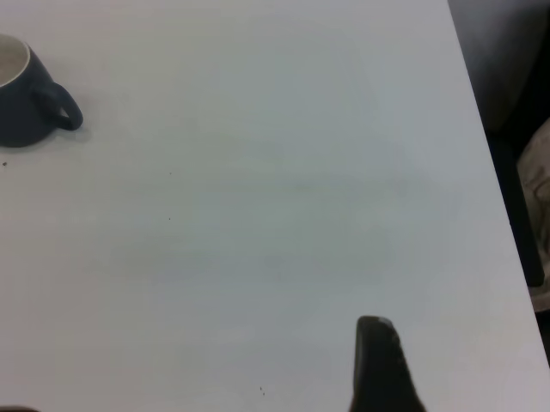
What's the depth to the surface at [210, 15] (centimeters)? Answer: I'd estimate 66.6 centimeters.
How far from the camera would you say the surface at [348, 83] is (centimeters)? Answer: It's 61.7 centimeters away.
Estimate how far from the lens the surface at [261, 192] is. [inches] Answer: It's about 21.4 inches away.
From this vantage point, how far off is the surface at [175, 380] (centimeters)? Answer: About 45.4 centimeters.
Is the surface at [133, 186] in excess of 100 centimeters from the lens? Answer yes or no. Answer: No.
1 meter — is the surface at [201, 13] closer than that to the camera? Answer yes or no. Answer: Yes.
